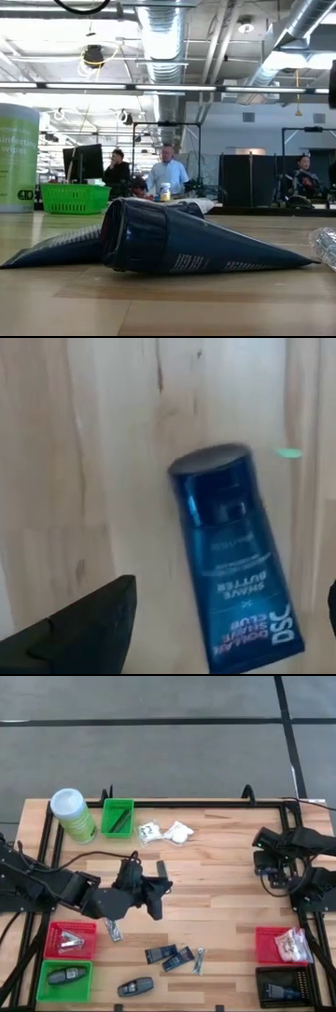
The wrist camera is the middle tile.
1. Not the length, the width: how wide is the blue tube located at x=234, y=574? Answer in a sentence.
The blue tube located at x=234, y=574 is approximately 3.4 cm in width.
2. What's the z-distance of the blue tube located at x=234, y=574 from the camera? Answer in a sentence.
Relative to the camera, the blue tube located at x=234, y=574 sits at a depth of 12.7 cm.
